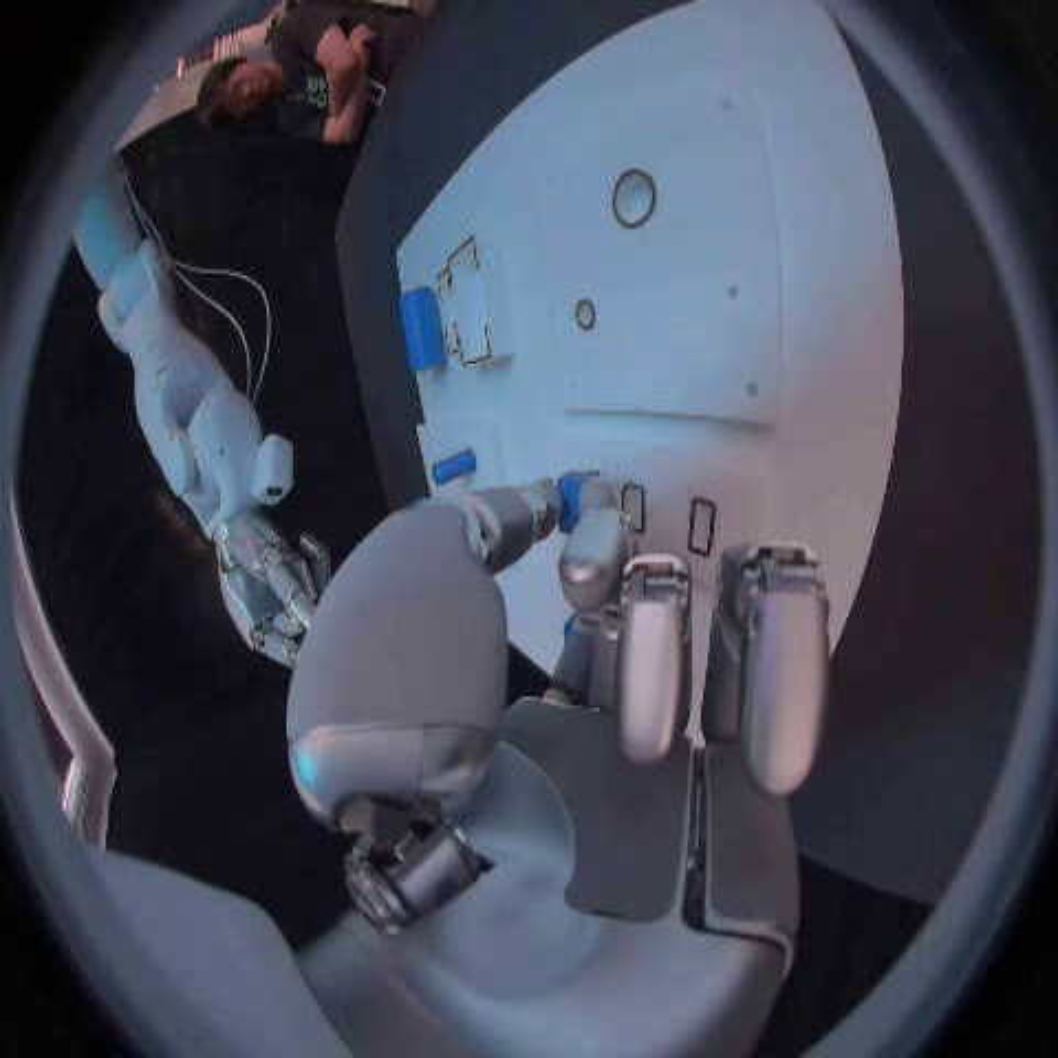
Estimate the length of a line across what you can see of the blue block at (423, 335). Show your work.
Physical size ≈ 5.5 cm
Opposite edges: (417, 290), (428, 369)
Apparent size = sqrt((428 - 417)^2 + (369 - 290)^2) = 80 px
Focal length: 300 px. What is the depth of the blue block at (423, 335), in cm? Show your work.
Depth = focal length * physical size / apparent size = 300 * 5.5 / 80 = 20.6 cm
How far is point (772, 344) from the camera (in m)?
0.082
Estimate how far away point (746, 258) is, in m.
0.077
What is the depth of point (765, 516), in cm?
10.8
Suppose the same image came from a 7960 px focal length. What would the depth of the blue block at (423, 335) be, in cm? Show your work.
Depth = focal length * physical size / apparent size = 7960 * 5.5 / 80 = 547.2 cm
